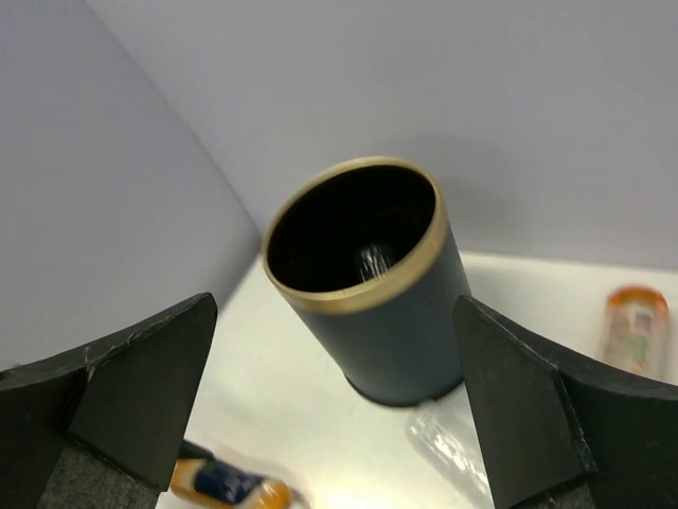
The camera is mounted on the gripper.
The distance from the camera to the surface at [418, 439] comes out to 544 mm.
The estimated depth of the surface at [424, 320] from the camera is 462 mm.
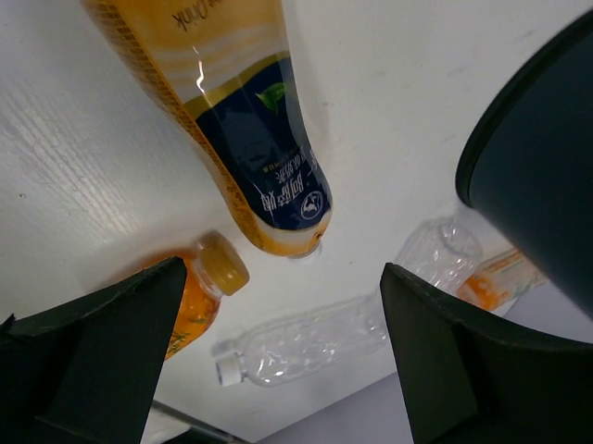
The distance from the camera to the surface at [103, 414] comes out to 89 mm.
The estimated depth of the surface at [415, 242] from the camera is 407 mm.
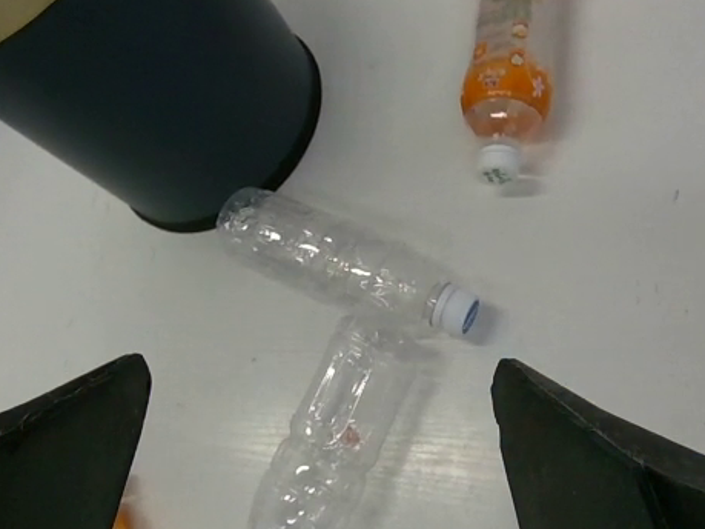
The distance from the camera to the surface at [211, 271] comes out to 530 mm.
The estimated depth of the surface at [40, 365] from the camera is 567 mm.
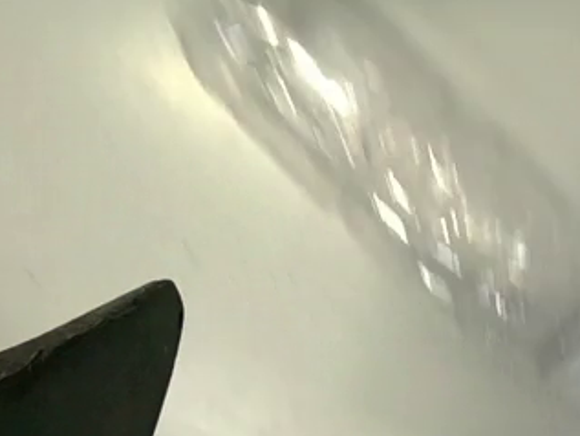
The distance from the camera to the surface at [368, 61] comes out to 292 mm.
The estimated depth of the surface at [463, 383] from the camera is 290 mm.
